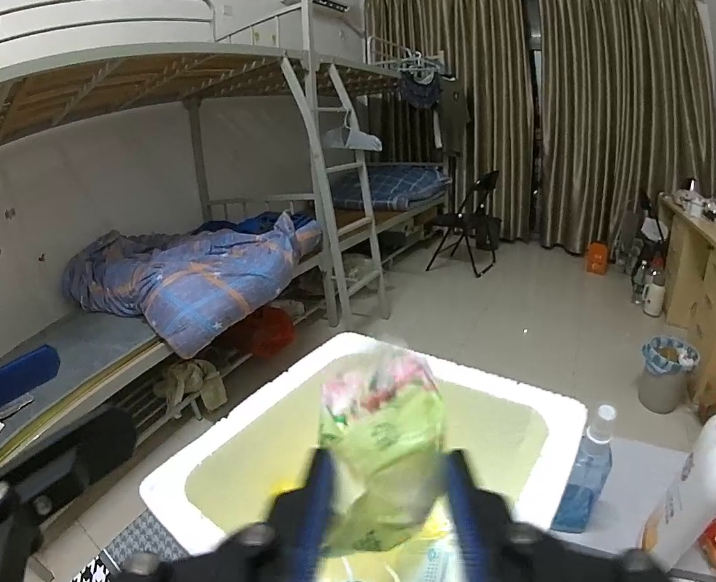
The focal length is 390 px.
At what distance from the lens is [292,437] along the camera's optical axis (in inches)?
8.90

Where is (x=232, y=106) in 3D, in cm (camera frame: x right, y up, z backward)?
(-91.0, 136.1, -252.0)

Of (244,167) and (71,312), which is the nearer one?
(71,312)

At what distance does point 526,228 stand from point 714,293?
234.6 centimetres

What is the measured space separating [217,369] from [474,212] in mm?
2266

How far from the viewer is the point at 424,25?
317.6cm

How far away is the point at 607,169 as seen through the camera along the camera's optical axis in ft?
9.336

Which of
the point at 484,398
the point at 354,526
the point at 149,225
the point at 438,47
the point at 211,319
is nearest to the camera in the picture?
the point at 354,526

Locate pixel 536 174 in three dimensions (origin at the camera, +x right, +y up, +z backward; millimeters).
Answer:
(1655, 1170, -3374)

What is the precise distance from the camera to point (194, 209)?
240.5cm

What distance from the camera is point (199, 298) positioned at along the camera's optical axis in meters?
1.252

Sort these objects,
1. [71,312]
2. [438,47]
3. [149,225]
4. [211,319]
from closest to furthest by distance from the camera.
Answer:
[211,319]
[71,312]
[149,225]
[438,47]

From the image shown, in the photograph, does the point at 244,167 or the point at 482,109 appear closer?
the point at 244,167

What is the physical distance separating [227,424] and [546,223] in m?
3.678

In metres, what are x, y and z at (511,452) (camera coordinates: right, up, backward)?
(0.090, -0.092, -0.202)

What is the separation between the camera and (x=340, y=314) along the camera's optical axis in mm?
2329

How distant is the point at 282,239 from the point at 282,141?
1.769m

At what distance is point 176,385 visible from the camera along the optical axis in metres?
1.509

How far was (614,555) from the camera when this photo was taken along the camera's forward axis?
0.718 ft

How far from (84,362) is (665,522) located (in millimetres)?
1572

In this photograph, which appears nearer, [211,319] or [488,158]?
[211,319]

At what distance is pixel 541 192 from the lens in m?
3.326

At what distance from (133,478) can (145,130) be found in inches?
74.87
